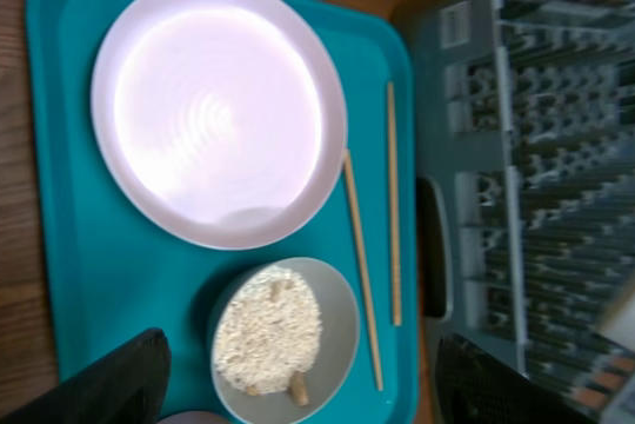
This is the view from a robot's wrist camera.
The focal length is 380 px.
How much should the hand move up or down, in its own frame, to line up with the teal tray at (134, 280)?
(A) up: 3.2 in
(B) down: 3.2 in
(B) down: 3.2 in
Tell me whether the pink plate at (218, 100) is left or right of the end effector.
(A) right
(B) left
(B) left
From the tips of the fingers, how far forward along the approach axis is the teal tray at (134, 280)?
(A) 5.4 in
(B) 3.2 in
(A) 5.4 in
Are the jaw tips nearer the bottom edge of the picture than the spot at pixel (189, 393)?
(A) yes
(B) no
(B) no
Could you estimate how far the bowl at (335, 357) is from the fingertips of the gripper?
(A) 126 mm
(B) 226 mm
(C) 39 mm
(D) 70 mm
(B) 226 mm
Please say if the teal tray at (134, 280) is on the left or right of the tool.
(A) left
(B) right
(A) left
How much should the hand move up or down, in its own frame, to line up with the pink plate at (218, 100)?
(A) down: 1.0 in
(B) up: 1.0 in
(B) up: 1.0 in
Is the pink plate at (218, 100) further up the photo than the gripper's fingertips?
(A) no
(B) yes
(B) yes
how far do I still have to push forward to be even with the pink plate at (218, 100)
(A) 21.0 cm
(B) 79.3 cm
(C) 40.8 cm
(A) 21.0 cm
